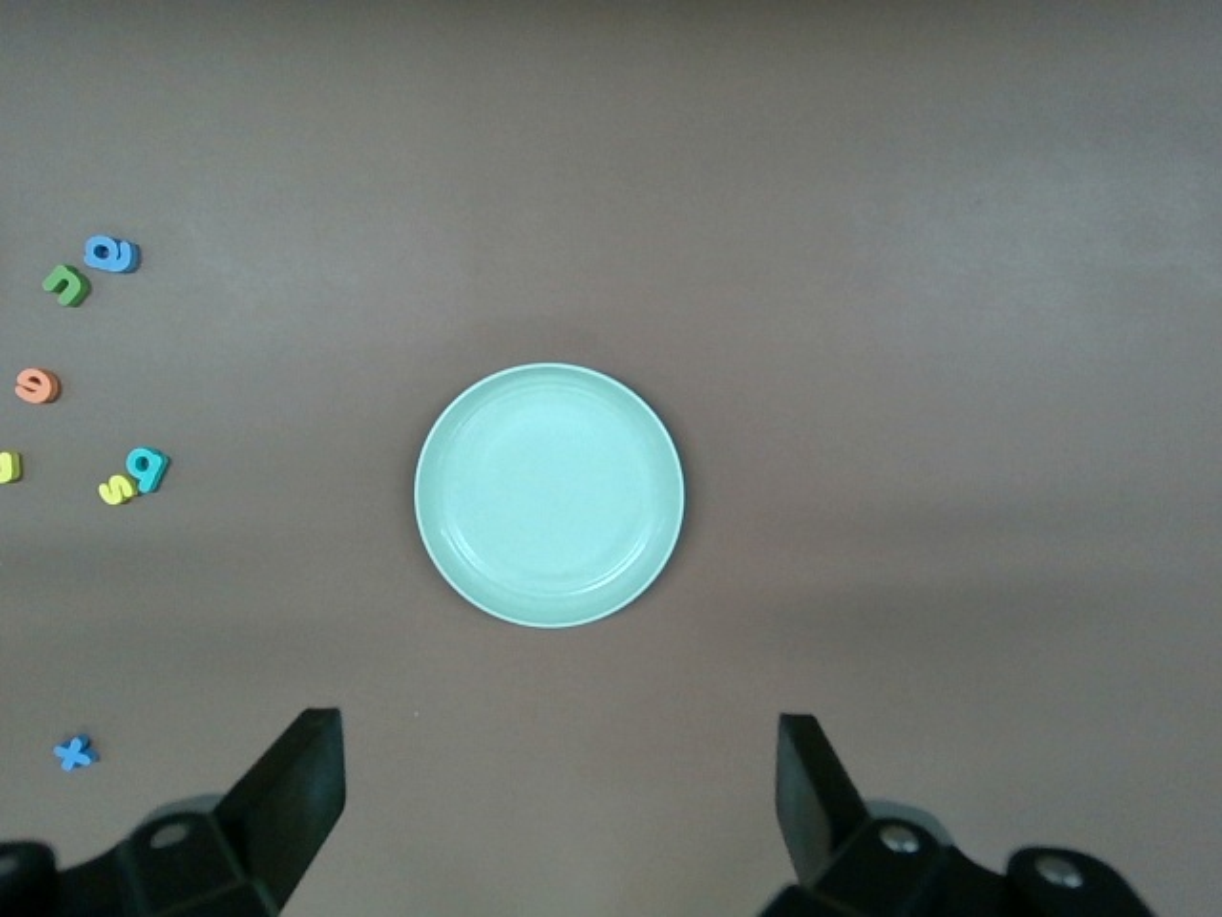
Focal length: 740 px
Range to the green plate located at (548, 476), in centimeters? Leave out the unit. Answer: 56.2
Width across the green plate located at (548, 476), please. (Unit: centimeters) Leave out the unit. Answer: 19.8
